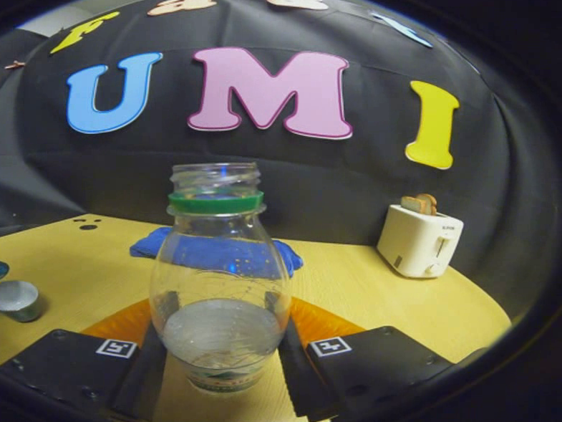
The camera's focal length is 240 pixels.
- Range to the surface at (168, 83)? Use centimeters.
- From where the picture was taken, the surface at (168, 83) is about 44 cm away.
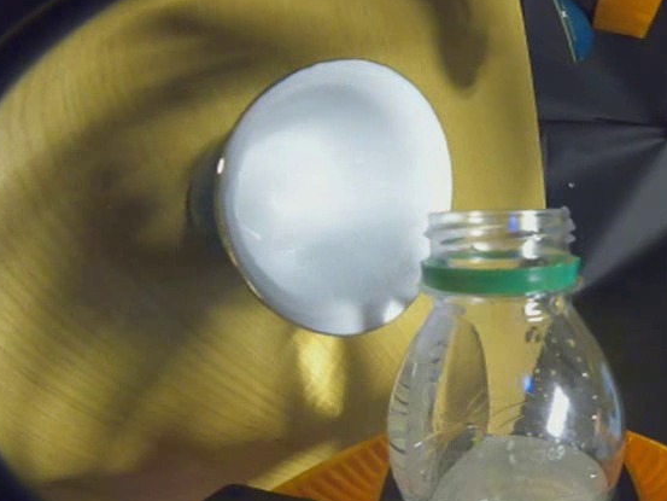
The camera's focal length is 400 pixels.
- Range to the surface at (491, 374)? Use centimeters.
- From where the picture was taken, the surface at (491, 374) is about 7 cm away.
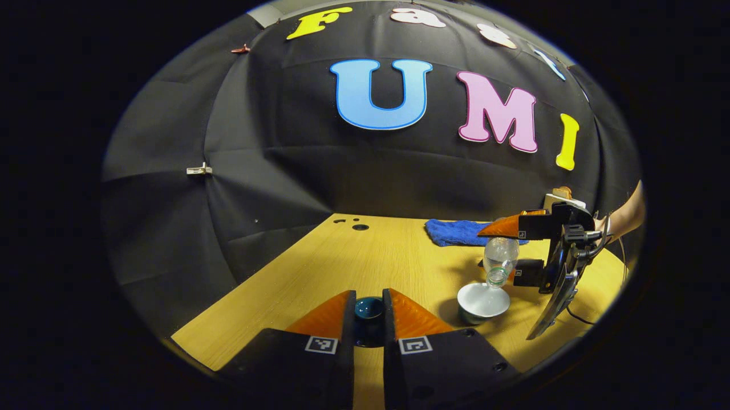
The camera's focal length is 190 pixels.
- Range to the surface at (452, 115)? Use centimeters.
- From where the picture was taken, the surface at (452, 115) is about 45 cm away.
